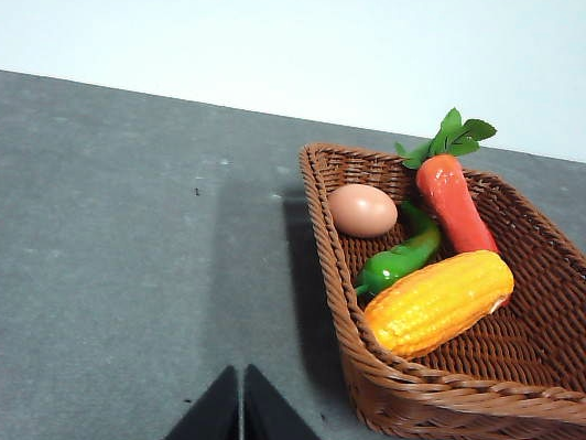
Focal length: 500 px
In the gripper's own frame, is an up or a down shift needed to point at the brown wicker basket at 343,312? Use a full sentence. In the gripper frame, pointing straight at the brown wicker basket at 343,312 requires the gripper to move down.
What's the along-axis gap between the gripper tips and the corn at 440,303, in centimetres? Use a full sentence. Looking down the gripper's axis, the fingertips are behind the corn at 440,303 by 15.9 cm.
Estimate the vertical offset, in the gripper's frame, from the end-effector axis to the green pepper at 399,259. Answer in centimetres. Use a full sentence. The up/down offset of the green pepper at 399,259 from the tool axis, in the gripper frame, is 5.2 cm down.
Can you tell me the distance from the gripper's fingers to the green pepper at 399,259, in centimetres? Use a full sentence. From the fingertips, the distance to the green pepper at 399,259 comes to 25.2 cm.
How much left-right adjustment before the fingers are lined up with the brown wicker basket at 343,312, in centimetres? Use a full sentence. The arm's lateral step to align the jaws with the brown wicker basket at 343,312 is 4.9 cm to the right.
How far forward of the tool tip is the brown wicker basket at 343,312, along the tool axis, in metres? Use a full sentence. Counting only the direction the gripper points, the brown wicker basket at 343,312 is ahead of the jaw tips by 0.117 m.
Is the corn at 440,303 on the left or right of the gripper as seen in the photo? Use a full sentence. The side of the gripper that the corn at 440,303 is on is the right.
